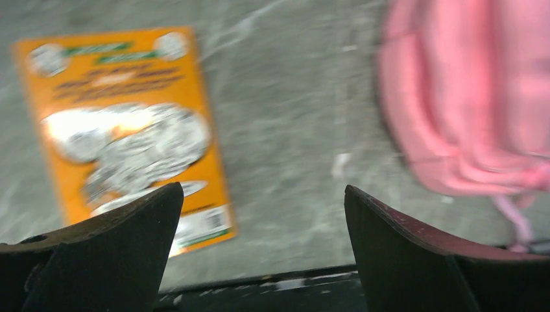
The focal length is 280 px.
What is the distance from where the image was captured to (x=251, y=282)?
0.303 meters

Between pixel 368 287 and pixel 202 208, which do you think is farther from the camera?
pixel 202 208

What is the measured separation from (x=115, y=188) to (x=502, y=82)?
1.227 ft

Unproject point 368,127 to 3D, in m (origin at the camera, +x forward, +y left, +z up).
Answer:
(0.336, -0.113, 0.037)

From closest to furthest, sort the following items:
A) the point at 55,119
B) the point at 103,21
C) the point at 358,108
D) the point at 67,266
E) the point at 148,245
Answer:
the point at 67,266
the point at 148,245
the point at 55,119
the point at 103,21
the point at 358,108

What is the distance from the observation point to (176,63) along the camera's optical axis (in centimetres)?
24.4

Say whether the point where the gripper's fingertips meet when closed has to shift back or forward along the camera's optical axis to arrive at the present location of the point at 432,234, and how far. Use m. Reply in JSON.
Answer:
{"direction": "back", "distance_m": 0.065}

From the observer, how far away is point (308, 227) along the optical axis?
0.319m

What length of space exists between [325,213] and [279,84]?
0.154m

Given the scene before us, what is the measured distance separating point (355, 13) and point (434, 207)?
0.268 meters

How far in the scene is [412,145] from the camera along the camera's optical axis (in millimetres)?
309

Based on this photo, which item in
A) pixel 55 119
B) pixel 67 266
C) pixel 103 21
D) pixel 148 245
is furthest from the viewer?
pixel 103 21

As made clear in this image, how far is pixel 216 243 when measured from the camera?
0.945 ft

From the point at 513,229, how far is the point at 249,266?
415 millimetres

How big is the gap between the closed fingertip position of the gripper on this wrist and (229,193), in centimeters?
14.6

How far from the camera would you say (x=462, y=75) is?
0.273 metres

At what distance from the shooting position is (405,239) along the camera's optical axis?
0.265 ft

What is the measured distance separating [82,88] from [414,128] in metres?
0.311

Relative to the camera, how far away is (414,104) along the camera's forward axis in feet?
0.928

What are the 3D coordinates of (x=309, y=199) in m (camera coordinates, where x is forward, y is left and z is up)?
(0.317, -0.039, -0.047)

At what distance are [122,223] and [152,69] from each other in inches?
7.24

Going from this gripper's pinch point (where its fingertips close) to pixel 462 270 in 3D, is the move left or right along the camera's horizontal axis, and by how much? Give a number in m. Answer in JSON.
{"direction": "right", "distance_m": 0.045}

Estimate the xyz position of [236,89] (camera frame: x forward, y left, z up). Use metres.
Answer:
(0.284, 0.038, 0.069)

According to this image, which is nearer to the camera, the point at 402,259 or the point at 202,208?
the point at 402,259

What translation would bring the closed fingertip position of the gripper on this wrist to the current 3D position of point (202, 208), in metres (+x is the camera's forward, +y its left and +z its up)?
(0.110, 0.061, -0.029)

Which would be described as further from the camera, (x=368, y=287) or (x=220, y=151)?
(x=220, y=151)

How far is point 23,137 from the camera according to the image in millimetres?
232
